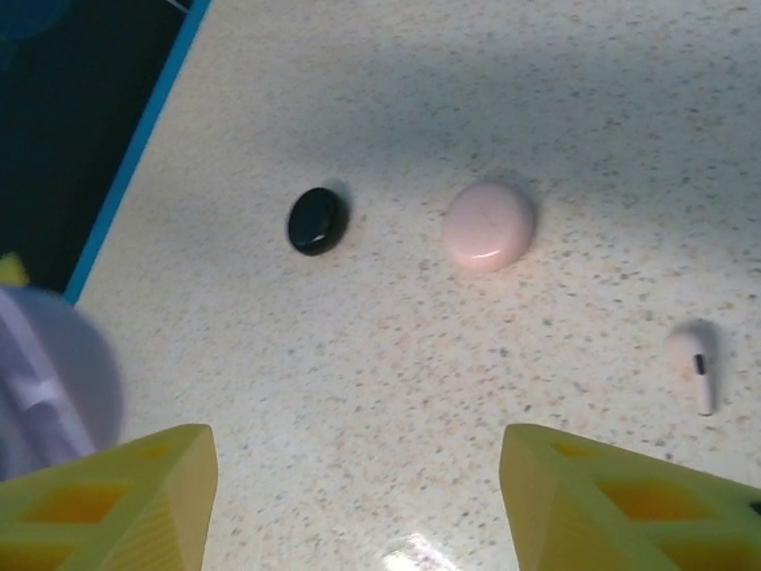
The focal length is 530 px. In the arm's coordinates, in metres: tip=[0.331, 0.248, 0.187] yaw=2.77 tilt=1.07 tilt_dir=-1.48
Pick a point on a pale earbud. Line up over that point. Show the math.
Pale earbud: pixel (697, 368)
Spot straight below the gripper: (623, 476)
Error right in the image ~ 0.038 m
Error up in the image ~ 0.036 m
Image right, in the arm's axes = (cos(yaw), sin(yaw)) = (cos(2.77), sin(2.77)) = (-0.932, 0.363)
Image up, in the arm's axes = (-sin(yaw), cos(yaw)) = (-0.363, -0.932)
Move = error right * image right + error up * image up = 0.038 * (-0.932, 0.363) + 0.036 * (-0.363, -0.932) = (-0.048, -0.020) m
New position = tip + move = (0.331, 0.248) + (-0.048, -0.020) = (0.283, 0.228) m
Length of the move = sqrt((-0.048)**2 + (-0.020)**2) = 0.052 m
Lined up already (within 0.02 m)? 0.052 >= 0.02, so no
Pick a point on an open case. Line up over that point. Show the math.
Open case: pixel (14, 377)
Spot straight below the gripper: (623, 476)
Error right in the image ~ -0.047 m
Error up in the image ~ 0.013 m
Image right, in the arm's axes = (cos(yaw), sin(yaw)) = (cos(2.77), sin(2.77)) = (-0.932, 0.363)
Image up, in the arm's axes = (-sin(yaw), cos(yaw)) = (-0.363, -0.932)
Move = error right * image right + error up * image up = -0.047 * (-0.932, 0.363) + 0.013 * (-0.363, -0.932) = (0.039, -0.029) m
New position = tip + move = (0.331, 0.248) + (0.039, -0.029) = (0.370, 0.219) m
Length of the move = sqrt(0.039**2 + (-0.029)**2) = 0.049 m
Lined up already (within 0.02 m)? 0.049 >= 0.02, so no
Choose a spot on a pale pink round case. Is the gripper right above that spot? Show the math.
Pale pink round case: pixel (488, 225)
Spot straight below the gripper: (623, 476)
Error right in the image ~ -0.034 m
Error up in the image ~ 0.120 m
Image right, in the arm's axes = (cos(yaw), sin(yaw)) = (cos(2.77), sin(2.77)) = (-0.932, 0.363)
Image up, in the arm's axes = (-sin(yaw), cos(yaw)) = (-0.363, -0.932)
Move = error right * image right + error up * image up = -0.034 * (-0.932, 0.363) + 0.120 * (-0.363, -0.932) = (-0.012, -0.124) m
New position = tip + move = (0.331, 0.248) + (-0.012, -0.124) = (0.319, 0.124) m
Length of the move = sqrt((-0.012)**2 + (-0.124)**2) = 0.125 m
Lined up (within 0.02 m)? 0.125 >= 0.02, so no
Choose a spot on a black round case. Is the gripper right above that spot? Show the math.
Black round case: pixel (317, 219)
Spot straight below the gripper: (623, 476)
Error right in the image ~ -0.154 m
Error up in the image ~ 0.167 m
Image right, in the arm's axes = (cos(yaw), sin(yaw)) = (cos(2.77), sin(2.77)) = (-0.932, 0.363)
Image up, in the arm's axes = (-sin(yaw), cos(yaw)) = (-0.363, -0.932)
Move = error right * image right + error up * image up = -0.154 * (-0.932, 0.363) + 0.167 * (-0.363, -0.932) = (0.083, -0.212) m
New position = tip + move = (0.331, 0.248) + (0.083, -0.212) = (0.414, 0.036) m
Length of the move = sqrt(0.083**2 + (-0.212)**2) = 0.228 m
Lined up (within 0.02 m)? 0.228 >= 0.02, so no
